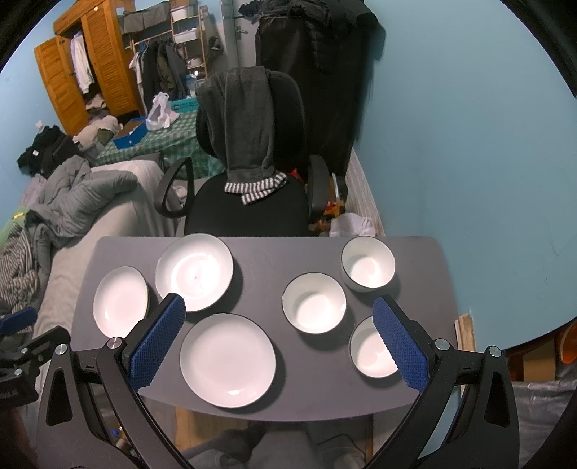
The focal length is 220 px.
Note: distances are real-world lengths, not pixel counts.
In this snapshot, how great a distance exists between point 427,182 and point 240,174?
0.683m

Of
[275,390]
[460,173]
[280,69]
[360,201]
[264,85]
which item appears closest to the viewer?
[275,390]

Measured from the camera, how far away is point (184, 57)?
1519 mm

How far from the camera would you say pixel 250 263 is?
17.63 inches

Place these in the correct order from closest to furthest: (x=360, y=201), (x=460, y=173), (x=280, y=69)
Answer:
(x=460, y=173), (x=280, y=69), (x=360, y=201)

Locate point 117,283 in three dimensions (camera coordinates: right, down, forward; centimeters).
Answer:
(-38.0, 11.7, 41.0)

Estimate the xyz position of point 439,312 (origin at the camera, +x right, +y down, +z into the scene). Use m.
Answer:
(0.341, 0.168, 0.360)

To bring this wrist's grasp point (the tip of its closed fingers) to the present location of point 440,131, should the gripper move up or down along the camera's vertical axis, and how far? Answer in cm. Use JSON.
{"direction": "up", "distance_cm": 28.5}

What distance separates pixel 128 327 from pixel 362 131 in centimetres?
113.3

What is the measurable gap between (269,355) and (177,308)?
297 millimetres

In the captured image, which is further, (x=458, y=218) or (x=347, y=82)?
(x=347, y=82)

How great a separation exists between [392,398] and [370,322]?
0.166 metres

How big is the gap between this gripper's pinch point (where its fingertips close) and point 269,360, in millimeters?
269

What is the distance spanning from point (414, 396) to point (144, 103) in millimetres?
2547

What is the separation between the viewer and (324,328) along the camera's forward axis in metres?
0.352

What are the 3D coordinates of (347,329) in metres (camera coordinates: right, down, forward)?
(0.123, 0.174, 0.366)

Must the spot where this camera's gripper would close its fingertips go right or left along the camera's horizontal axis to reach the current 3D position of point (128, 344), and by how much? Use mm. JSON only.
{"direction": "left", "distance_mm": 58}

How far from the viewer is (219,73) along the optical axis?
64.2 cm

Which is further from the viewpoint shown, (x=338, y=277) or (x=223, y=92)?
(x=223, y=92)

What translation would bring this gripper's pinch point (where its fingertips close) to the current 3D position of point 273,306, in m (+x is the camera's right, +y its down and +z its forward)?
(-0.013, 0.097, 0.268)

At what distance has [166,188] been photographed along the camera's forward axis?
677 mm

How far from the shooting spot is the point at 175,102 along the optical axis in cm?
154.1

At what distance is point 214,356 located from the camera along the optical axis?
13.51 inches

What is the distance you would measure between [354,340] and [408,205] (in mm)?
480

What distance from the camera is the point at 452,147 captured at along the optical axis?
36.5 centimetres

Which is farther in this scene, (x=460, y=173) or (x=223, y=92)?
(x=223, y=92)

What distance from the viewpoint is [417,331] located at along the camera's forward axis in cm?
7.1
